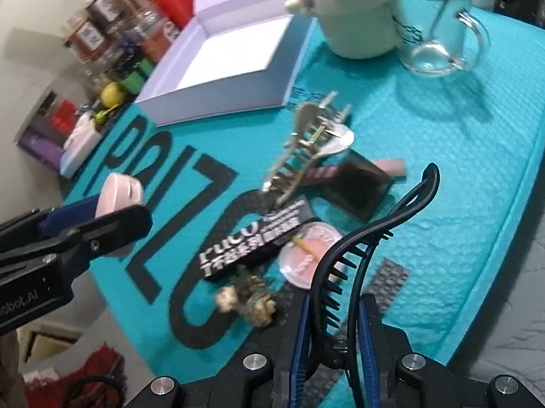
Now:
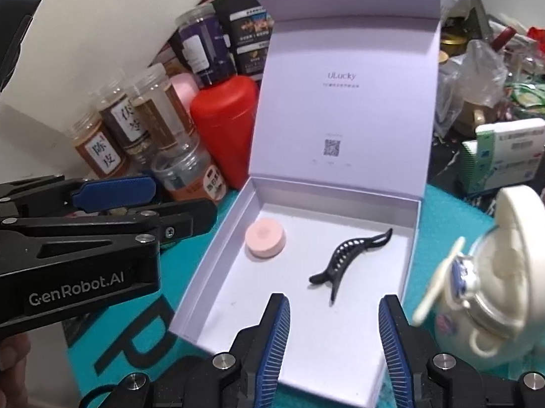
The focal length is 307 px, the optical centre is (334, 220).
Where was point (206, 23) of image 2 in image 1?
out of view
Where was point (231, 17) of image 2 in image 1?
out of view
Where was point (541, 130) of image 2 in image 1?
out of view
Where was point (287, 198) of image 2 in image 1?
[223, 21]
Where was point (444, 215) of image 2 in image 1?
out of view
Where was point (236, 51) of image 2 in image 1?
out of view
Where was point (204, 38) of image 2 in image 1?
out of view
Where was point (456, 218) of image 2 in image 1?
out of view
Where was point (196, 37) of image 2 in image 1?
out of view
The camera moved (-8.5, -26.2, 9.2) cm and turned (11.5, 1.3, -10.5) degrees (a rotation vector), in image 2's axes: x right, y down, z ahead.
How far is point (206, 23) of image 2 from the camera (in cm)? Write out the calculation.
In image 1: out of view, so can't triangulate
Depth ≈ 32.7 cm
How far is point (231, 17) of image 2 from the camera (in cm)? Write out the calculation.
In image 1: out of view, so can't triangulate
Depth ≈ 35.5 cm
